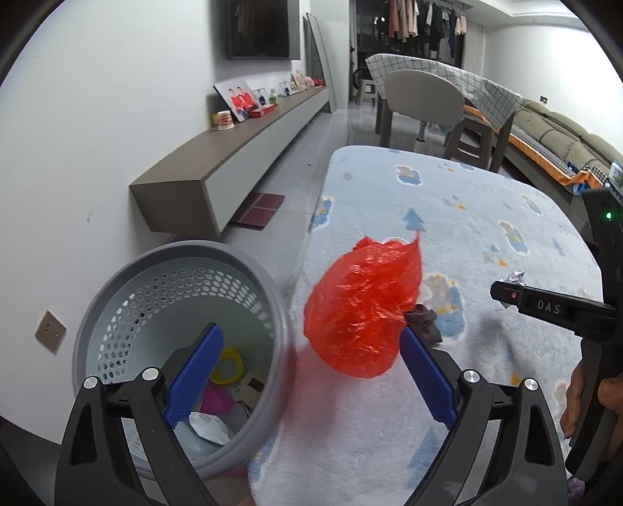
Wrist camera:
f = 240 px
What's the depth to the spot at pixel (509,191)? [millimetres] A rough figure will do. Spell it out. four hundred twenty millimetres
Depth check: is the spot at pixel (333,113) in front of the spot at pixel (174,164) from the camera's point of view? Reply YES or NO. NO
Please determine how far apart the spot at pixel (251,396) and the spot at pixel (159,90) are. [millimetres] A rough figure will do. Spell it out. nine hundred eighty-one millimetres
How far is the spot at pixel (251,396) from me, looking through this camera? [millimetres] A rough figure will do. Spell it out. three hundred forty millimetres
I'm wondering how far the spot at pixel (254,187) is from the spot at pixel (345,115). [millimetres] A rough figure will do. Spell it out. two thousand one hundred thirty millimetres
